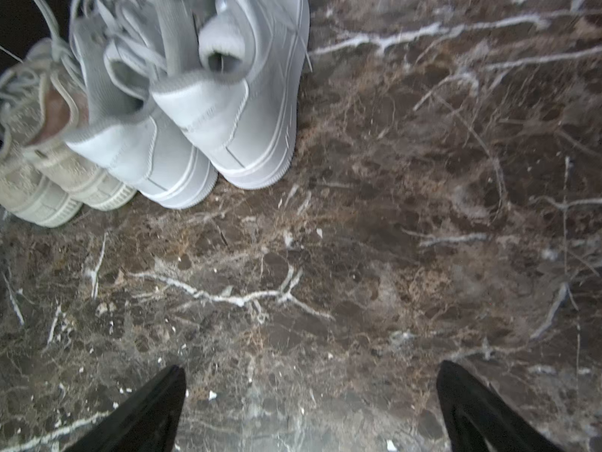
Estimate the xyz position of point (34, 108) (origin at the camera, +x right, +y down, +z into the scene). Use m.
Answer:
(-0.285, -0.117, 0.283)

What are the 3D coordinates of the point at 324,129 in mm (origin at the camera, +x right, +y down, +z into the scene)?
(25, -91, 258)

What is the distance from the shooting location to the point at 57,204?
12.37 inches

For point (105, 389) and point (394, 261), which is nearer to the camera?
point (394, 261)

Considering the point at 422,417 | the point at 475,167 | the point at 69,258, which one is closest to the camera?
the point at 422,417

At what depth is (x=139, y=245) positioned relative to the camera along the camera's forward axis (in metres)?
0.291

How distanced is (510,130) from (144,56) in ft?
1.002

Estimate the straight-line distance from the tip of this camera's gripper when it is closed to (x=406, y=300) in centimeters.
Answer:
13.0

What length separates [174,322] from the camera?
253mm

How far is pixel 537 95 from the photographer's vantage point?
20.7cm

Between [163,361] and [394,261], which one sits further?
[163,361]

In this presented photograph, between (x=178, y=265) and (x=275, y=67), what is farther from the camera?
(x=178, y=265)

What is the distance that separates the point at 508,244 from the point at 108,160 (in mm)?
307

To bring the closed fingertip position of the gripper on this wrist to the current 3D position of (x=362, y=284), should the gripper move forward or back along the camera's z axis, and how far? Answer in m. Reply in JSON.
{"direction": "forward", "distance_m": 0.116}

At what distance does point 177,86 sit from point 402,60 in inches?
8.34

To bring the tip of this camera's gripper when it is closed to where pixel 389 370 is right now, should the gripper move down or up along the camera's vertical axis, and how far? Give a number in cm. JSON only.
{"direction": "down", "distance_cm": 4.9}

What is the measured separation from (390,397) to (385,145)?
195 millimetres

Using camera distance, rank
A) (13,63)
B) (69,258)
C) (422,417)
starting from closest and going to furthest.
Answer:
1. (422,417)
2. (69,258)
3. (13,63)

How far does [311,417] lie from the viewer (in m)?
0.195

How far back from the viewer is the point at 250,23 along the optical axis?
19.2 cm

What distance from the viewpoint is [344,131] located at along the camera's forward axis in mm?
251

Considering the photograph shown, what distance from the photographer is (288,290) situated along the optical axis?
0.226 m

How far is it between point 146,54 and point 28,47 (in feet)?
1.324

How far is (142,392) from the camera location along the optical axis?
79 millimetres

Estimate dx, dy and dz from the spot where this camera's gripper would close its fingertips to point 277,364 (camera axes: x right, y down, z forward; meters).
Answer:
(-0.023, 0.057, 0.119)

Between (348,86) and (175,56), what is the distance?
15.8 cm

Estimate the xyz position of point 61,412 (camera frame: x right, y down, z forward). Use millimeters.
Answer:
(-249, 181, 265)
